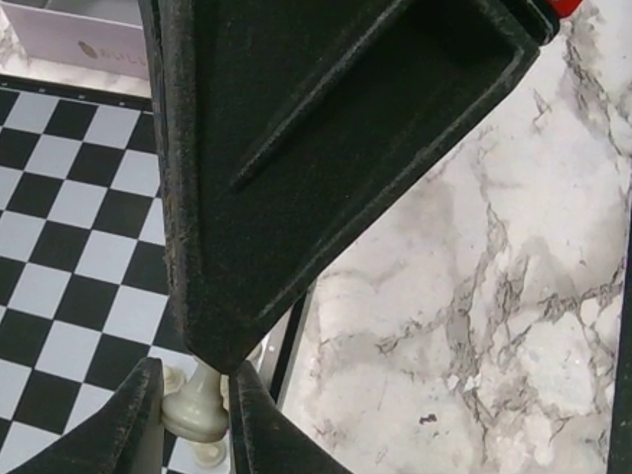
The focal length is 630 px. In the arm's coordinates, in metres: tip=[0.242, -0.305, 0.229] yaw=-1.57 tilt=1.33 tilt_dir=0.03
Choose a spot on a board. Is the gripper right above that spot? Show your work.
Board: at (7, 314)
Spot straight below the gripper: (196, 372)
Error right in the picture ≈ -0.152 m
Error up in the picture ≈ 0.109 m
Picture right, in the arm's axes = (cos(yaw), sin(yaw)) = (cos(-1.57), sin(-1.57)) = (0.001, -1.000)
Picture up, in the arm's axes = (-sin(yaw), cos(yaw)) = (1.000, 0.001)
Move = error right * picture right + error up * picture up = -0.152 * (0.001, -1.000) + 0.109 * (1.000, 0.001) = (0.109, 0.152) m
Goal = tip + move = (0.242, -0.305) + (0.109, 0.152) = (0.351, -0.153) m
Distance to move = sqrt(0.109^2 + 0.152^2) = 0.187 m
Lined up (within 0.02 m)? 0.187 >= 0.02, so no
